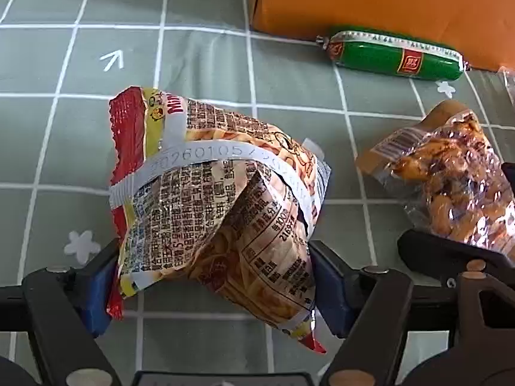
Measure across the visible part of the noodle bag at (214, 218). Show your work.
Real size ≈ 6.4 cm
Opposite edges: (112, 215), (316, 222)
Size in the image = √((316 − 112)² + (222 − 215)²) = 204 px
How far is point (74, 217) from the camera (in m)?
0.168
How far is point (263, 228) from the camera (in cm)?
12.5
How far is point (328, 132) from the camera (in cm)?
20.8
